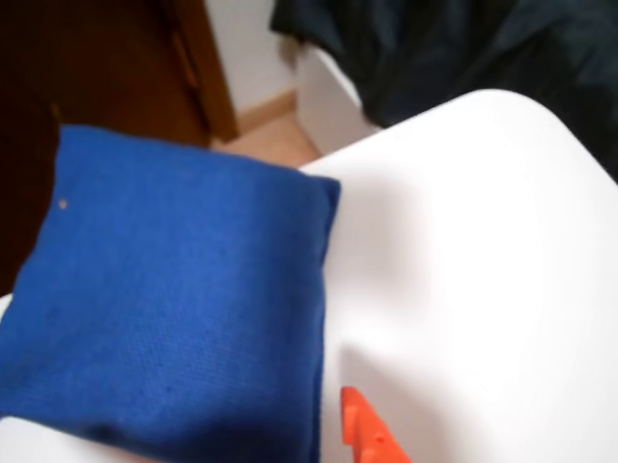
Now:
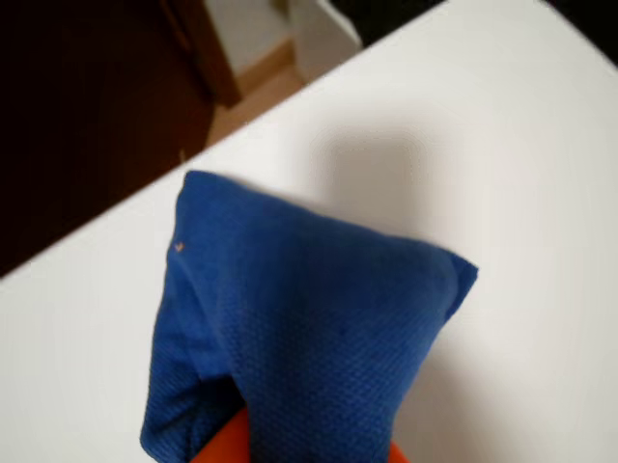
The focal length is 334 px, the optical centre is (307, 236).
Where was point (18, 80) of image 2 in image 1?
[6, 72]
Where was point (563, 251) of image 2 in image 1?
[579, 367]
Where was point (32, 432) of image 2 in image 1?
out of view
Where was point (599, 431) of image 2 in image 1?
out of view
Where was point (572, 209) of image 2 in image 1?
[590, 320]
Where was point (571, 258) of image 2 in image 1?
[586, 375]
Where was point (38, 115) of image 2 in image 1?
[20, 110]
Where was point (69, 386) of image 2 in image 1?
out of view
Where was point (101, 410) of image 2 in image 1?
out of view
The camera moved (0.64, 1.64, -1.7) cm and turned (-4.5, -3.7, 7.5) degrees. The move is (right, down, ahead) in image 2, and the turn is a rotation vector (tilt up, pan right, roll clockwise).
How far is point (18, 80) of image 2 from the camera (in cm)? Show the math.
Same point in image 1: (6, 72)
Lens distortion: too large to triangulate
Depth by eye ≈ 37.0 cm
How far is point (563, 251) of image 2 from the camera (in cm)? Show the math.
Same point in image 1: (579, 367)
Lens distortion: small
Without the rotation = (579, 367) rotated by (4.5, 3.7, -7.5) degrees = (624, 305)
Disparity in x = 624 − 563 = 61 px
Pixels from centre = 624 − 307 = 317 px
Depth = (focal length × move right − pixels from centre × move ahead) ÷ disparity = (334 × 0.64 − 317 × (-1.7)) ÷ 61 = (213.76 − (-538.9)) ÷ 61 = 752.66 ÷ 61 = 12.3 cm
